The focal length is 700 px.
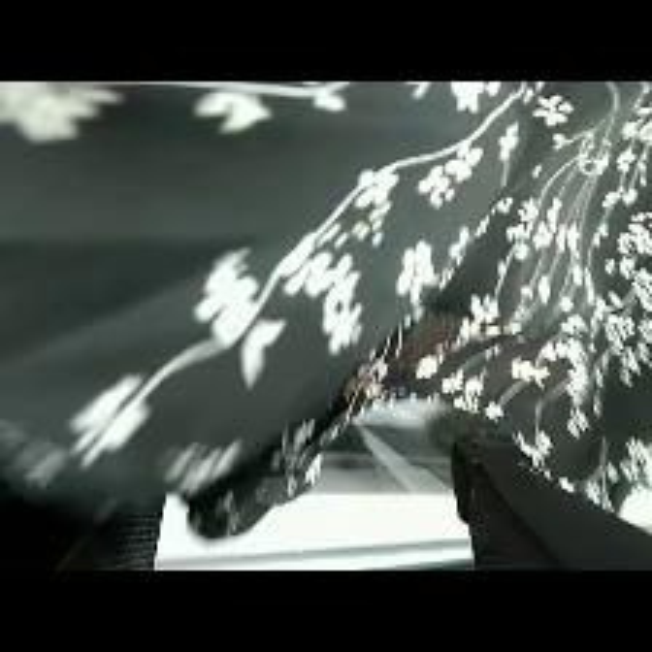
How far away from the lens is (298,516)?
0.826 feet

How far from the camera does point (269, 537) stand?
0.250 m

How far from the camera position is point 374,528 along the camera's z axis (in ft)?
0.933
